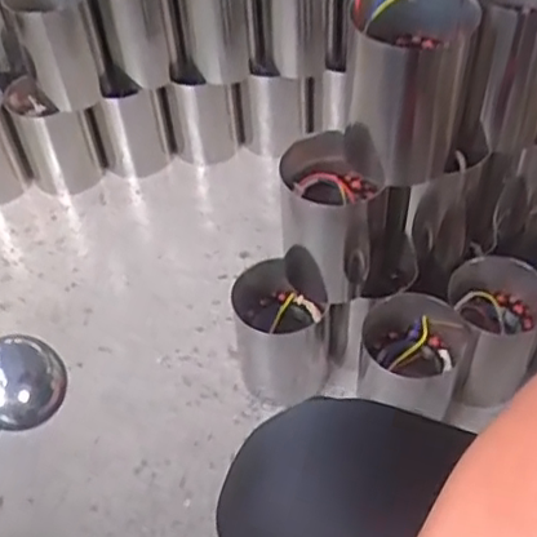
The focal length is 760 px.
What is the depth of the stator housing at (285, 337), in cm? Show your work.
Edge pixels: (272, 258), (292, 405)
Real size ≈ 19.3 cm
Size in the image = √((292 - 272)² + (405 - 258)²) = 148 px
Distance from the camera = focal length × real size / size in the image = 760 × 19.3 / 148 = 99.1 cm
